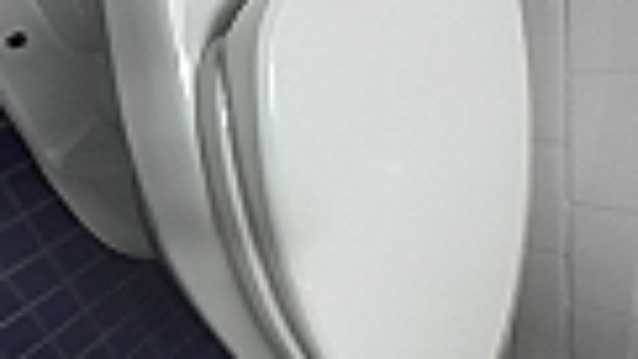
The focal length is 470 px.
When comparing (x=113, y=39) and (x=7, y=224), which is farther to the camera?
(x=7, y=224)

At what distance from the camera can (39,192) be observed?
0.569 m

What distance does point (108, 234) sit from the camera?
1.974 ft

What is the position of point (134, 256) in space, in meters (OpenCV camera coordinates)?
(-0.252, 0.105, 0.640)

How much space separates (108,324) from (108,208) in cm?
19.2

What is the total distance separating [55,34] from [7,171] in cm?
16.6

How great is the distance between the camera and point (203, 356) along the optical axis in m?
0.770

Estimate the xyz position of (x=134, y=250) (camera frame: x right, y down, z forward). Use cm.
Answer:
(-24.4, 9.4, 62.0)

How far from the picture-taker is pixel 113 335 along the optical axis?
2.130ft

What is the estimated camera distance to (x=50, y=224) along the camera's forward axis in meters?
0.580

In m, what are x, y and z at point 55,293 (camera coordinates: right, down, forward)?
(-0.333, 0.143, 0.588)

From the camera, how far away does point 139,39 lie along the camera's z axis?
231 millimetres

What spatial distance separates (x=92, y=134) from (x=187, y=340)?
36.3 centimetres

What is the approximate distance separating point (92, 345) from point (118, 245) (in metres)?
0.145

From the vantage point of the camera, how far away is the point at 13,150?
1.789 feet

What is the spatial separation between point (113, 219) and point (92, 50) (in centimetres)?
20.1

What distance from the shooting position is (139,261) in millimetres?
673

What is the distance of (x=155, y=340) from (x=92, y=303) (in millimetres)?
123

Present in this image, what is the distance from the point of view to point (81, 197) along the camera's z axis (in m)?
0.564
